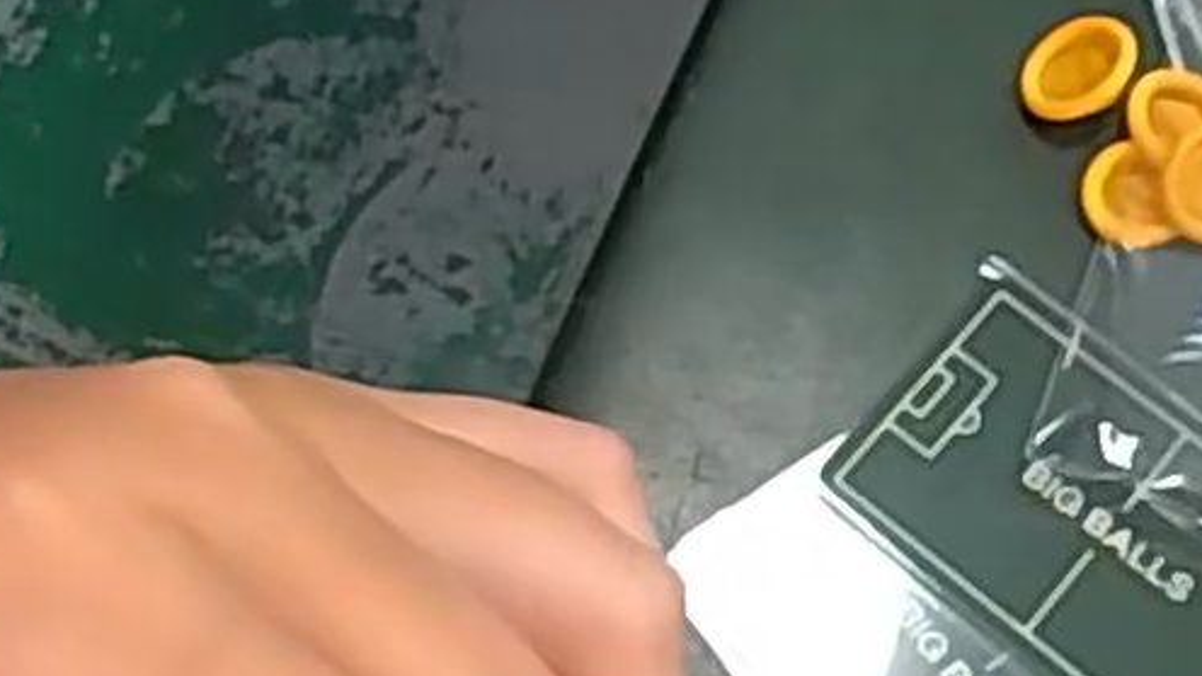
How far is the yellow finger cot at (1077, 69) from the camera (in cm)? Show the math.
Opposite edges: (1019, 69), (1136, 69)
Actual size ≈ 2.1 cm
Size in pixels = 1136 - 1019 = 117 px
Focal length ≈ 1730 px
Depth = focal length × actual size / size in pixels = 1730 × 2.1 / 117 = 31.1 cm
